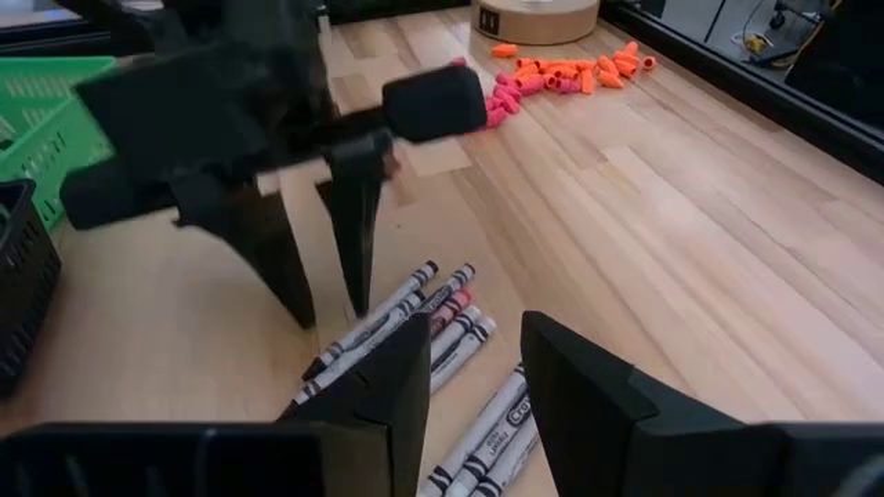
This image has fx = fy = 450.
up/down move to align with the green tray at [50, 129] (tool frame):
Up by 3.0 cm.
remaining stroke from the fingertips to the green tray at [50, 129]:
18.8 cm.
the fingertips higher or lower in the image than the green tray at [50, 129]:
Lower.
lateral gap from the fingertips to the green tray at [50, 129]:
Left by 25.1 cm.
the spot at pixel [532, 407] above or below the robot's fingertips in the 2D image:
Below.
